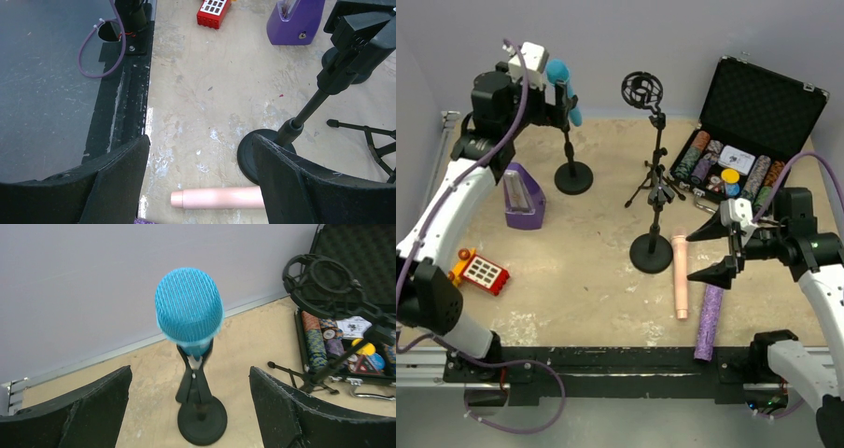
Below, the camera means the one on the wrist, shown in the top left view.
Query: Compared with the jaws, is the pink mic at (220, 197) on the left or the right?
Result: Right
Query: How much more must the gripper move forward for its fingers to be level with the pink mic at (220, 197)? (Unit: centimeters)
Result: 4.3cm
